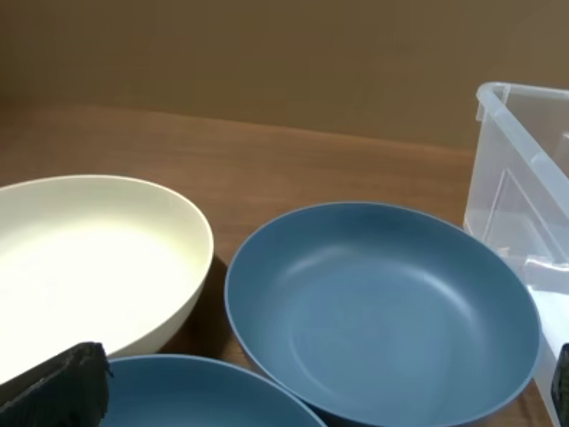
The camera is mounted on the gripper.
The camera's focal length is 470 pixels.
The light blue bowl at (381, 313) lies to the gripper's right.
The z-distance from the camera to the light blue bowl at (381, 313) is thirty-four centimetres.
